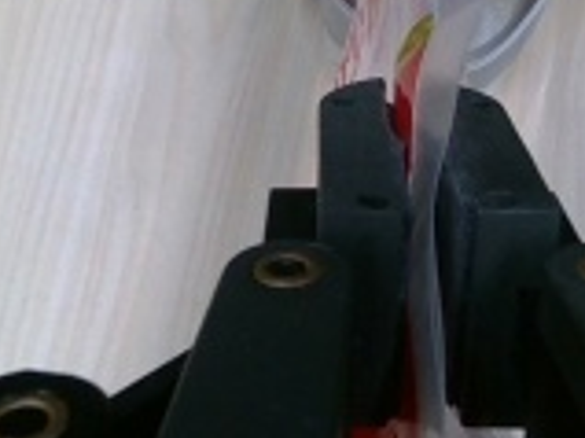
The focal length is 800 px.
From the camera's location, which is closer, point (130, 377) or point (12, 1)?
point (130, 377)

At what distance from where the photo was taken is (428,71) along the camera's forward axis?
0.338 feet

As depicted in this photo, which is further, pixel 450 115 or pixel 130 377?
pixel 130 377

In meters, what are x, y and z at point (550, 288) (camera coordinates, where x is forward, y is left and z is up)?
(0.075, -0.024, -0.007)

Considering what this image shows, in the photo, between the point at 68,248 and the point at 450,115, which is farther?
the point at 68,248

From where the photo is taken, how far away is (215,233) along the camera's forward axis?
0.36 meters

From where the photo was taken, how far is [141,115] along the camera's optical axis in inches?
14.49

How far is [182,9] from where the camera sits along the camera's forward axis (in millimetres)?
374

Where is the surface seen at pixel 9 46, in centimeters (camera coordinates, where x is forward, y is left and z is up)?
(37.9, 13.3, 8.2)

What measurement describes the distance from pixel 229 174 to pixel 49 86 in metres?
0.10

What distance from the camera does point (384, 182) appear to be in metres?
0.09

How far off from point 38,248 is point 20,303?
0.082 feet

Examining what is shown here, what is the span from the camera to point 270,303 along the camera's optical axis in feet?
0.24

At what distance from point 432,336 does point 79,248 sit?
0.29 m

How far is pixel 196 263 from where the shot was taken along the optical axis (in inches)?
14.02

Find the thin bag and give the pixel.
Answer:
[421,42]

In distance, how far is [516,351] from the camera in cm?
8.7

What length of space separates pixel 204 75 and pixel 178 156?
1.56 inches
